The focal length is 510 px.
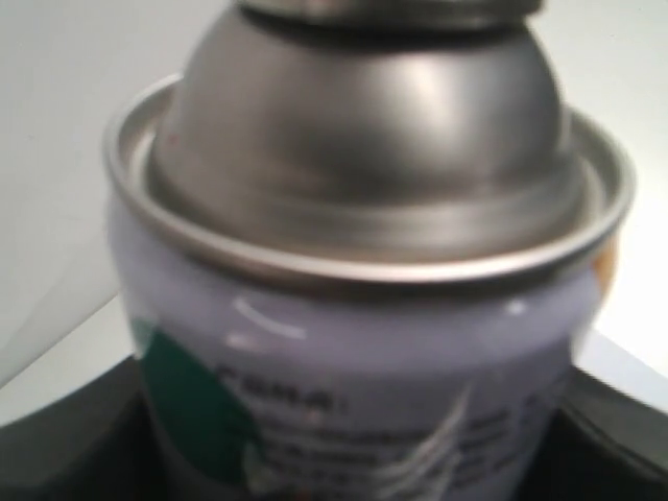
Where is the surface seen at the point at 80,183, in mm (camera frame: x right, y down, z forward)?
(-188, -33, 387)

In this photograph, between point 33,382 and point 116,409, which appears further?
point 33,382

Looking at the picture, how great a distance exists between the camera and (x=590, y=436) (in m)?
0.07

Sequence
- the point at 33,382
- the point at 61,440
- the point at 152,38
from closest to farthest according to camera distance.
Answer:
the point at 61,440
the point at 152,38
the point at 33,382

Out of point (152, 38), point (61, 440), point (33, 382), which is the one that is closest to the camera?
point (61, 440)

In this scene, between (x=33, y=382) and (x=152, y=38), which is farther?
(x=33, y=382)

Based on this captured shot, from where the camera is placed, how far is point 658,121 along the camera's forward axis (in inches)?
16.84

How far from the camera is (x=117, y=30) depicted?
33.7 cm

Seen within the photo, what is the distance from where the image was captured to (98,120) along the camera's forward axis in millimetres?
365

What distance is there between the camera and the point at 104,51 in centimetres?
34.1

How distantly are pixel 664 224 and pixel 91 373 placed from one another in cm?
49.1

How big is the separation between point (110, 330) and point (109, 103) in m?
0.21

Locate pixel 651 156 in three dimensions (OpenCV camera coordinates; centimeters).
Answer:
(26.5, -5.9, 43.1)

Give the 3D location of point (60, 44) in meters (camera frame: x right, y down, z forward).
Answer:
(-0.167, -0.112, 0.319)

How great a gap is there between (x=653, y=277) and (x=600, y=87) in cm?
17.0

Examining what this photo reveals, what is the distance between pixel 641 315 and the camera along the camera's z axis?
0.39m

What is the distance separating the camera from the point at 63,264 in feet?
1.39

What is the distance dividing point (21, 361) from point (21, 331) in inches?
1.51

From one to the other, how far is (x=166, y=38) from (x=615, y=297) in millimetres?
381

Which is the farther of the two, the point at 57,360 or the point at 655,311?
the point at 57,360

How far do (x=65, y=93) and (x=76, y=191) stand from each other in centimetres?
8.1

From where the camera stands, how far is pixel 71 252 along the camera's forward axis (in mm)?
419

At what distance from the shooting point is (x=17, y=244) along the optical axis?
1.261ft
